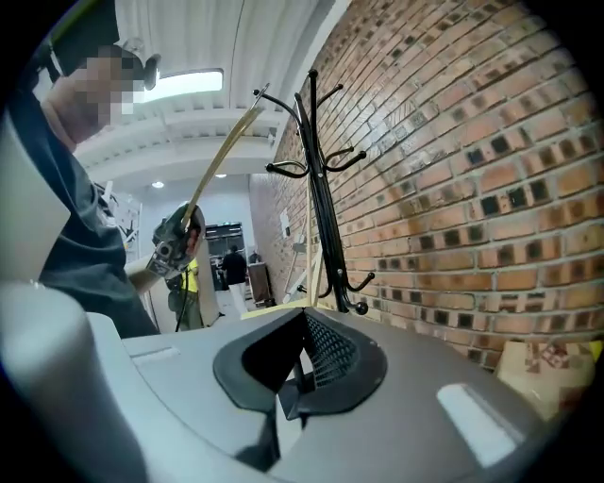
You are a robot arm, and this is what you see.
Q1. What margin of depth does the spot at pixel 215,225 have over the rack near 321,216? Report lengths in cm.
A1. Roughly 468.3 cm.

Q2. I want to know how far the spot at pixel 418,268 is from the camera. Report lengths in cm.
A2. Roughly 38.6 cm.

Q3. Which has more distance from the camera: the spot at pixel 245,201 or the spot at pixel 274,225?
A3. The spot at pixel 245,201.

Q4. What's the depth to the spot at pixel 397,248? Report lengths in cm.
A4. Roughly 45.6 cm.

Q5. Q: distance between the spot at pixel 368,174 and the rack near 321,216? Report lengths in cm.
A5. Roughly 34.8 cm.

Q6. Could you tell me how far apart the spot at pixel 416,141 and the spot at pixel 245,201 really are? Report lengths in cm.
A6. Roughly 571.0 cm.

Q7. distance from camera to the spot at pixel 416,141? Report lengths in cm.
A7. Roughly 32.0 cm.

